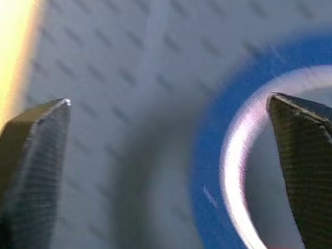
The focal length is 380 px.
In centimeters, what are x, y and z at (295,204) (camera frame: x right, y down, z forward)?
(3.0, 1.9, 9.3)

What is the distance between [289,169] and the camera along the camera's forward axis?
3.80 inches

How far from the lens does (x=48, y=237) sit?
0.266 ft

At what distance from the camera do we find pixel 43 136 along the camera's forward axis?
76 mm

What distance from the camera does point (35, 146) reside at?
0.234 ft

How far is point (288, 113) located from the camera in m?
0.095

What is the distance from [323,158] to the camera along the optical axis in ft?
0.253

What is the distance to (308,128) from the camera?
0.083m

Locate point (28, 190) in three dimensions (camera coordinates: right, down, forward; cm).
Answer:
(-2.5, 1.2, 6.7)

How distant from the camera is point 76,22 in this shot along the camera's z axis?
0.879ft

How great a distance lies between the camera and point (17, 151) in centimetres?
6.8
